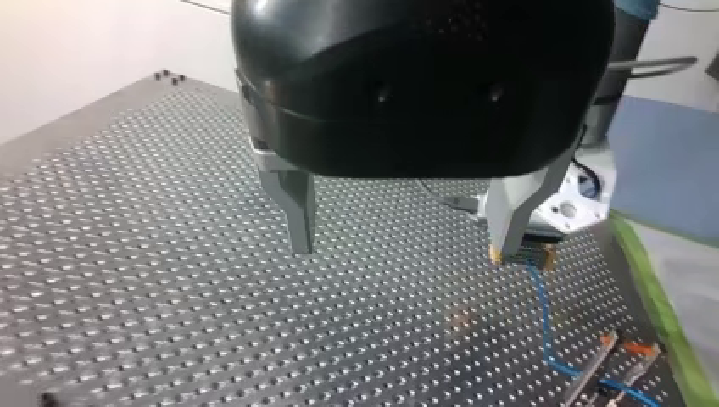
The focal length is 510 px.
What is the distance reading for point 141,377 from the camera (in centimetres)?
38.3

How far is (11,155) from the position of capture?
1.901 ft

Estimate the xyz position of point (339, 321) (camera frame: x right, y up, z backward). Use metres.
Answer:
(-0.024, -0.097, -0.489)

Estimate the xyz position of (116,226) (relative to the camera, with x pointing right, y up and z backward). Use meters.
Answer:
(-0.252, -0.007, -0.522)

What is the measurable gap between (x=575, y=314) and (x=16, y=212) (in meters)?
0.605

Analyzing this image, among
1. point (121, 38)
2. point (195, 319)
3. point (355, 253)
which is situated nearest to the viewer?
point (195, 319)

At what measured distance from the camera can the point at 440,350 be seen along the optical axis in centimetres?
49.1

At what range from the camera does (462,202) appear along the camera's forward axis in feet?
1.376

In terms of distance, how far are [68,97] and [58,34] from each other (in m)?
0.192

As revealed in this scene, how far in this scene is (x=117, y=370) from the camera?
1.258ft

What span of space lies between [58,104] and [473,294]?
1.593 meters

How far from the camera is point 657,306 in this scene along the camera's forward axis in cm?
66.7

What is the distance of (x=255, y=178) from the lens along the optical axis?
2.233 feet

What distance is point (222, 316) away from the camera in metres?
0.455

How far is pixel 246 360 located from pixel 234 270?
116mm

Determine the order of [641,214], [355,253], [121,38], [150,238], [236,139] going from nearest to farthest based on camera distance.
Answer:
[150,238] → [355,253] → [236,139] → [641,214] → [121,38]

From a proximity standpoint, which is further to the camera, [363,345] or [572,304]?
[572,304]

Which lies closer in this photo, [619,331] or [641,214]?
[619,331]

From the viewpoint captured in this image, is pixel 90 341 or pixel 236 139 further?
pixel 236 139

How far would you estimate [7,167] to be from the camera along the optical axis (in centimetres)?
56.0

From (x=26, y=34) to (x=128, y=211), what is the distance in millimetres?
1374

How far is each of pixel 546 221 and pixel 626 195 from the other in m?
0.718

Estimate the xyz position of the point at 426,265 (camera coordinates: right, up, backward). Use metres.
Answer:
(0.072, -0.054, -0.609)
